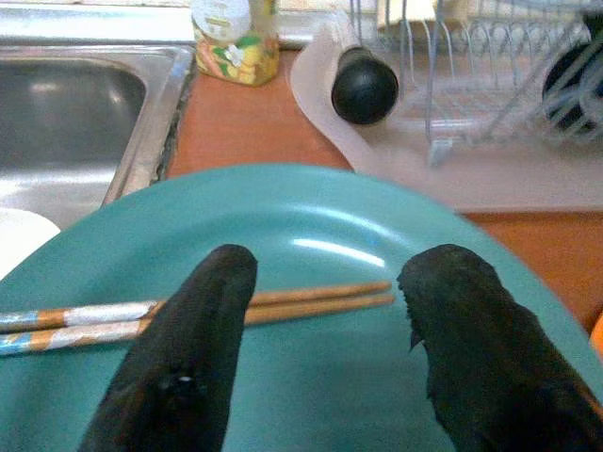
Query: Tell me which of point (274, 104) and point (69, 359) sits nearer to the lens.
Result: point (69, 359)
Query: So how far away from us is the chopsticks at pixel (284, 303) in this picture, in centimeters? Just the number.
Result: 16.5
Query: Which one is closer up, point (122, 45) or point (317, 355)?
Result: point (317, 355)
